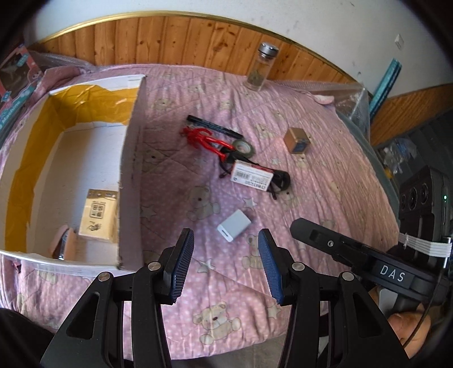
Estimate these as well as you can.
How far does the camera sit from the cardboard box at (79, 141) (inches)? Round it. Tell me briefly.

I'd estimate 11 in.

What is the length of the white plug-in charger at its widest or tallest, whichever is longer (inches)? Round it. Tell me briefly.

Maybe 2 in.

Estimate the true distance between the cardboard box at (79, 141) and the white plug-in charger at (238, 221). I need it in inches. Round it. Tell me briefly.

roughly 14 in

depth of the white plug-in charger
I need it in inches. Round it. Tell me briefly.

The camera is 10 in from the white plug-in charger.

